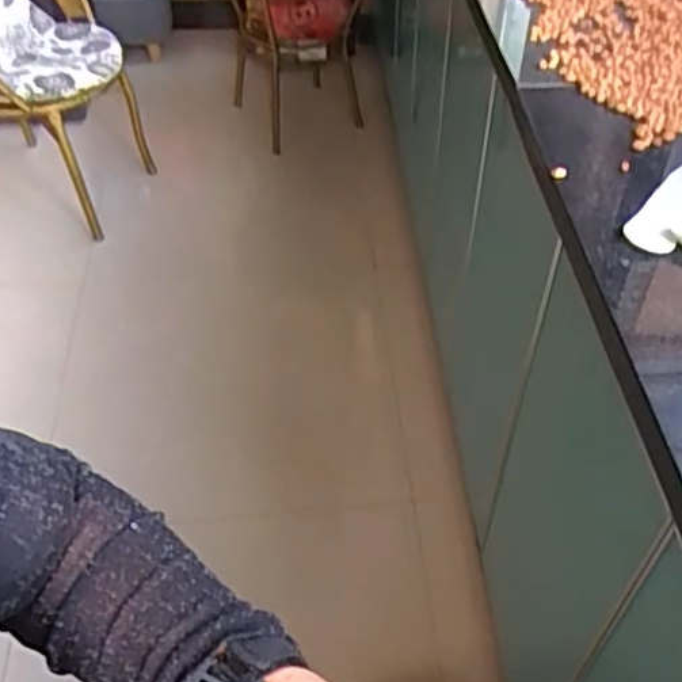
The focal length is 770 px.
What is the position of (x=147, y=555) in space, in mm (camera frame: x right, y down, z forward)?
(-90, 102, 360)

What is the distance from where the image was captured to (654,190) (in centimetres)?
80.3

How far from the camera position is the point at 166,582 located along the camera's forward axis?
348 mm

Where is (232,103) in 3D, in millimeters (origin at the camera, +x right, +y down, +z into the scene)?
(-323, -715, 2469)

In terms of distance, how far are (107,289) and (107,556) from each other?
186.1 cm

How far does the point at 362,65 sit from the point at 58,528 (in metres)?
2.438

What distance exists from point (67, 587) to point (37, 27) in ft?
6.175

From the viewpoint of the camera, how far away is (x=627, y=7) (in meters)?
1.092

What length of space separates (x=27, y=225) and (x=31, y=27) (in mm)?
482

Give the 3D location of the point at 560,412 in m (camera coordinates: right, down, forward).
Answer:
(0.419, 0.140, 1.418)

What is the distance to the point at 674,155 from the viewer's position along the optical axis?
840 millimetres

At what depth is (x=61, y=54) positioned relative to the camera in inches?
74.47

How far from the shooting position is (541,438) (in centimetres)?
145.4

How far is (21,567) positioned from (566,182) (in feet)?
2.149

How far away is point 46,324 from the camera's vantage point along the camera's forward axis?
84.05 inches

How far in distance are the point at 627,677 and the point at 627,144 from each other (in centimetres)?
78.6

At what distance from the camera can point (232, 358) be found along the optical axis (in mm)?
2302

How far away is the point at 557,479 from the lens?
1445 mm
